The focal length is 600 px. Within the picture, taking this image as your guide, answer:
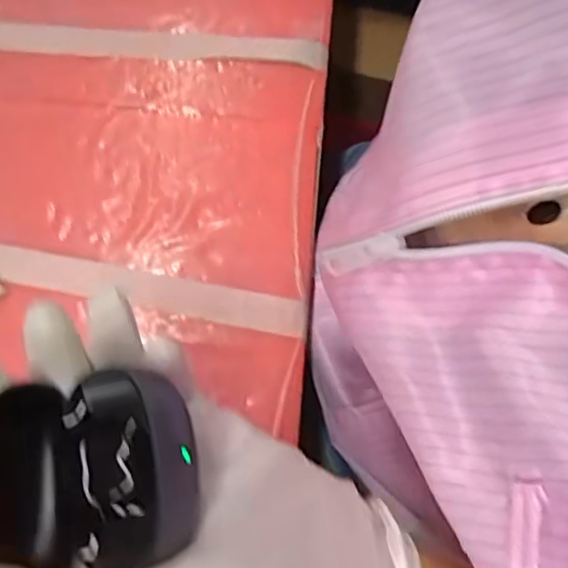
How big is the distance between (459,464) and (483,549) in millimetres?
25

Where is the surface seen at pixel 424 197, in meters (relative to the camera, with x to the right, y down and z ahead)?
(0.049, -0.031, 0.215)

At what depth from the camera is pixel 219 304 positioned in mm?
316

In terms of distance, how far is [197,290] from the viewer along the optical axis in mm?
316

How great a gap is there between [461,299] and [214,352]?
0.452 ft

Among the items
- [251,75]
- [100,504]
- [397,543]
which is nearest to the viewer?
[100,504]

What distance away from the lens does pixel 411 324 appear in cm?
22.6

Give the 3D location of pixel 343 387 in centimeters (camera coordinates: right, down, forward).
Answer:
(3.1, 5.6, 33.8)

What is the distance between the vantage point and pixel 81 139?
32.8cm

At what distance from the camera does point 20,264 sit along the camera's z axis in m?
0.310

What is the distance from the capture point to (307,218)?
334 millimetres

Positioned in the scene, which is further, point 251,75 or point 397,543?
point 251,75

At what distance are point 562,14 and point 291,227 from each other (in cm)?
16.6

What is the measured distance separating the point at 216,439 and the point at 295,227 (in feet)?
0.482

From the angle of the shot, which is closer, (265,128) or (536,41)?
(536,41)

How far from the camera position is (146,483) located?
0.179 m

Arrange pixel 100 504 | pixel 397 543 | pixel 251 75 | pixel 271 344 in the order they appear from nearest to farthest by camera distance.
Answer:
pixel 100 504 → pixel 397 543 → pixel 271 344 → pixel 251 75

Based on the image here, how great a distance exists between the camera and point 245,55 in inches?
13.84

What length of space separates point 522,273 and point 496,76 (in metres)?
0.069

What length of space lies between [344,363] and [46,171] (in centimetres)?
19.8

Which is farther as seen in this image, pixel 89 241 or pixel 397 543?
pixel 89 241

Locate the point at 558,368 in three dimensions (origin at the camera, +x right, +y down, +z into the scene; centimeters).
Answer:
(8.3, 2.5, 19.3)

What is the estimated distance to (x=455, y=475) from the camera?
203 mm
